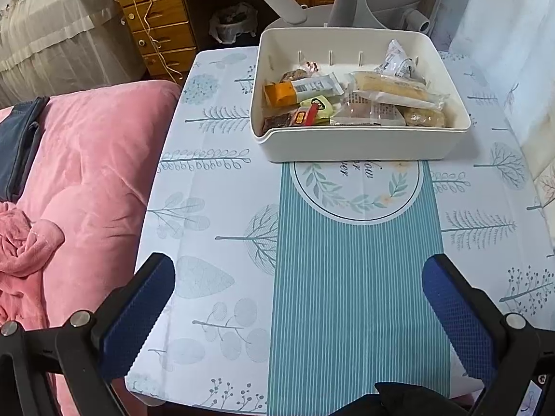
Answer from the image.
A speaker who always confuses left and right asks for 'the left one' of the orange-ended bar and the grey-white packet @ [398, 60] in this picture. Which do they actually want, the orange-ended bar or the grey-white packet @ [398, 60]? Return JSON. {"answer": "the grey-white packet"}
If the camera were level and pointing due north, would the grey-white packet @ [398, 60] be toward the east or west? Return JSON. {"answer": "east"}
